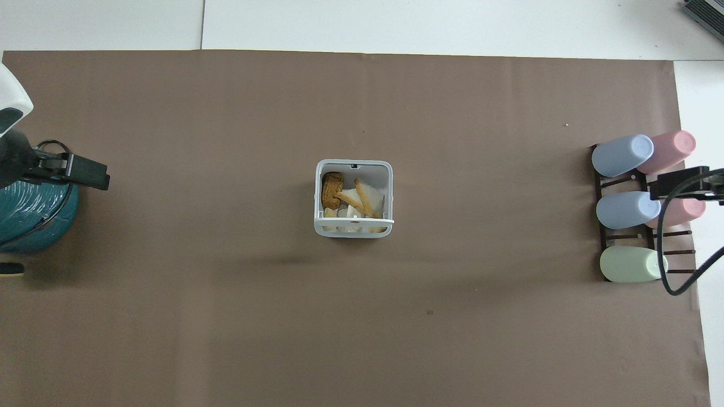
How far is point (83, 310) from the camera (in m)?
0.830
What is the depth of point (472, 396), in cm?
82.5
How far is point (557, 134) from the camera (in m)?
0.901
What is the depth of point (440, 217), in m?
0.882
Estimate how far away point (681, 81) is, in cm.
92.8
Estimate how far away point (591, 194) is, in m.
0.886
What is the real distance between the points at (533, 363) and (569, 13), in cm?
83.9
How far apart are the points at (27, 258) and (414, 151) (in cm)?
88.9
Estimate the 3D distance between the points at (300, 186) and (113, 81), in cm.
51.8
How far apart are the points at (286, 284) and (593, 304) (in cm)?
67.8
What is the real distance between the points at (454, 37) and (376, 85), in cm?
22.6
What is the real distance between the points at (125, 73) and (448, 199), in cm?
81.9
